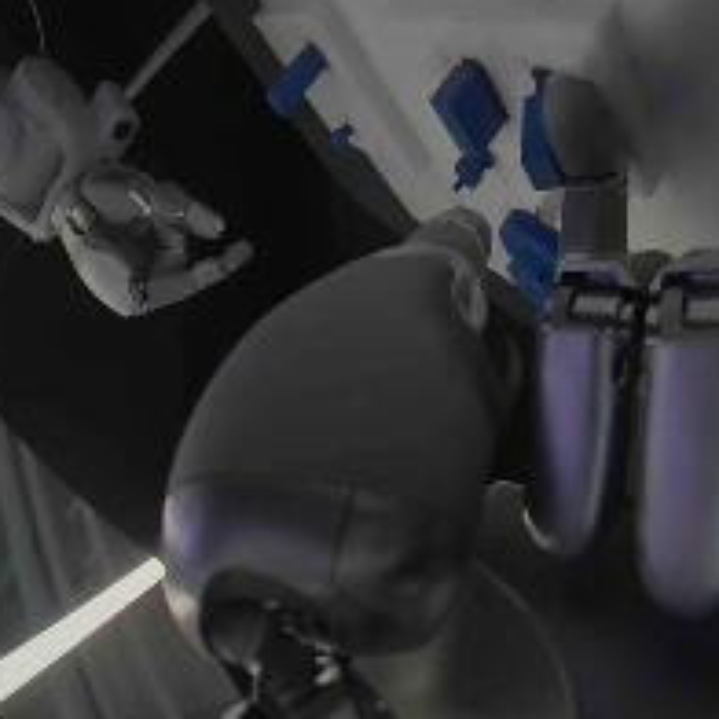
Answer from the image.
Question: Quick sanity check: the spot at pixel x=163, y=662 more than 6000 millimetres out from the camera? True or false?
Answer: false

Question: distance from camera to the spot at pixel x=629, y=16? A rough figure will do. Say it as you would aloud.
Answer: ninety millimetres

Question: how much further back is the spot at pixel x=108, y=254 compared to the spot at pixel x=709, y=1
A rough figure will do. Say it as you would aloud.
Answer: three hundred thirteen millimetres

